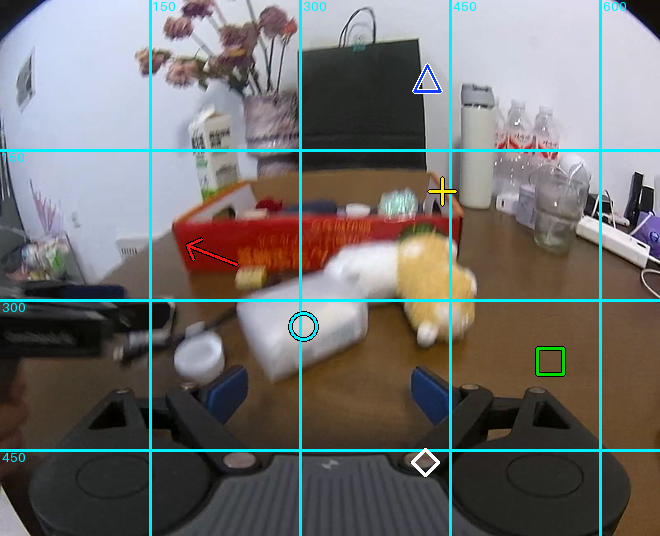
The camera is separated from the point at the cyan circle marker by 0.204 m.
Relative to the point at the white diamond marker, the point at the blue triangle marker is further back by 0.457 m.
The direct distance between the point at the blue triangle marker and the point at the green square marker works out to 0.607 m.
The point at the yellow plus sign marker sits 0.357 m from the camera.
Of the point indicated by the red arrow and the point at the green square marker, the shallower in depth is the point at the green square marker.
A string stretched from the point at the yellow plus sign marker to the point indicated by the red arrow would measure 0.324 m.
